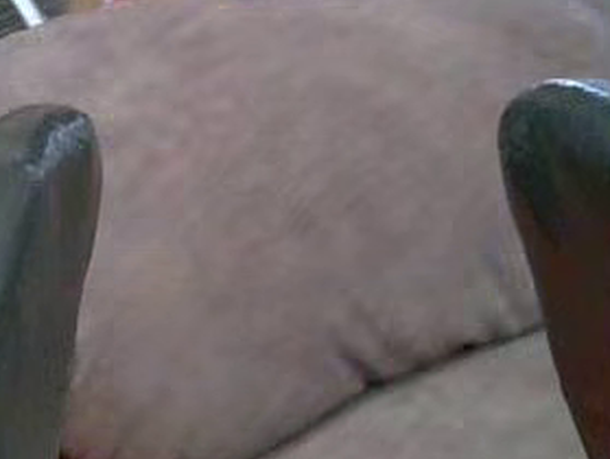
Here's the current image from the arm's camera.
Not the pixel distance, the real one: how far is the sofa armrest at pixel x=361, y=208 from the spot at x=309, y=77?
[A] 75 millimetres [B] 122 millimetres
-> A
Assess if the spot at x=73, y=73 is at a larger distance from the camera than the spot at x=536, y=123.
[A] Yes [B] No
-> A
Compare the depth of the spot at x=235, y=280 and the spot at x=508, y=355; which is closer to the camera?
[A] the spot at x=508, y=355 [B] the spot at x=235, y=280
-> B
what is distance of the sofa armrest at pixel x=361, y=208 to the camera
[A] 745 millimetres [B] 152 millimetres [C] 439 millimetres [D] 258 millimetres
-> C
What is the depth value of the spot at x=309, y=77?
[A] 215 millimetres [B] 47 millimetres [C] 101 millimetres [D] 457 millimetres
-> D
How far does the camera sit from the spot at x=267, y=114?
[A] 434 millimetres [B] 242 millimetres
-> A
